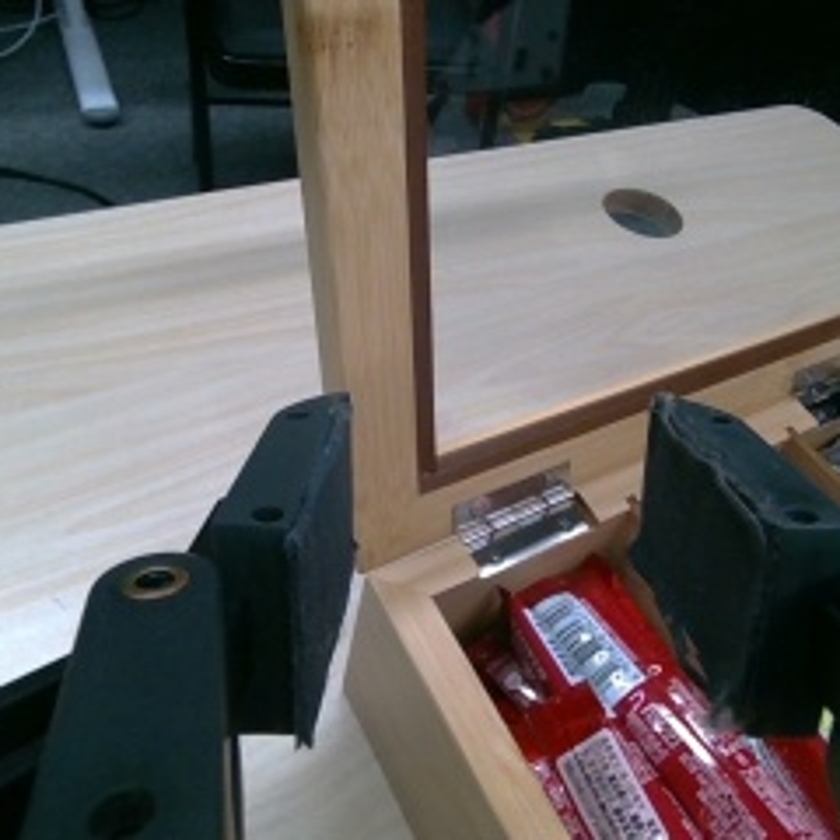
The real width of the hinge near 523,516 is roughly 0.7 in.
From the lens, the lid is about 8.5 in away.
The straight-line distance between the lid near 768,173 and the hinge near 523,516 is 4.7 in.
